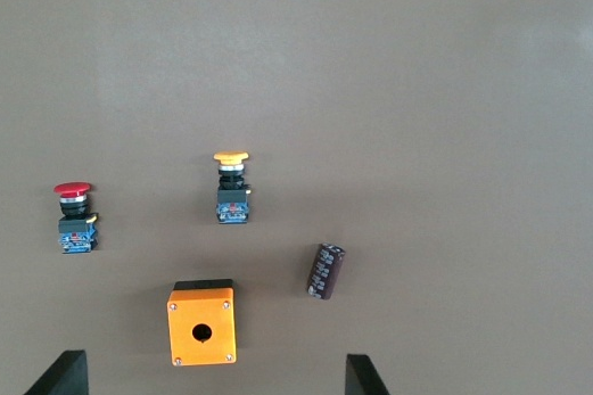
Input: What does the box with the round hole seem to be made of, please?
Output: It seems to be made of plastic.
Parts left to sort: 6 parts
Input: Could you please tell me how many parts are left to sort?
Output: There are 6 parts left to sort.
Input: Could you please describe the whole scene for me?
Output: A few electrical parts are spread out on a plain grey-brown surface: two push buttons, one with a red cap and one with a yellow cap, a yellow-orange box with a round hole, and a dark cylinder with pale markings. Two dark gripper fingers show at the bottom edge.
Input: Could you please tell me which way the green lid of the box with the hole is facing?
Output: The lid is yellow-orange, not green.
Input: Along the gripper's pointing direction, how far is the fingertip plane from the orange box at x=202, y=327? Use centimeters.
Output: approx. 32.9cm
